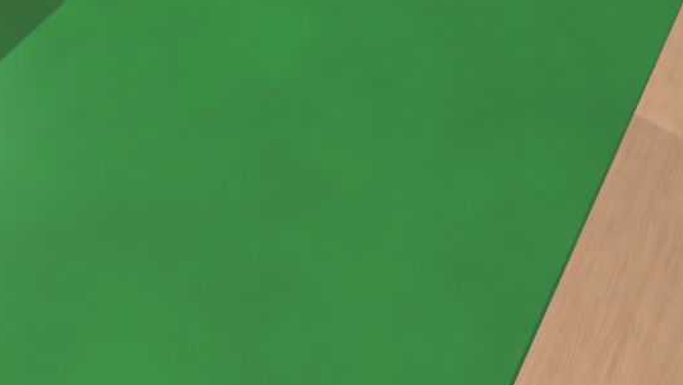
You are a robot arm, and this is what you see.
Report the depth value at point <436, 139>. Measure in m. 0.273 m
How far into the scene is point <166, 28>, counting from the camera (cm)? 28.6 cm
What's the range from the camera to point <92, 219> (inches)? 9.2 in
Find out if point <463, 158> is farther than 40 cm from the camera no
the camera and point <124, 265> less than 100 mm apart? no
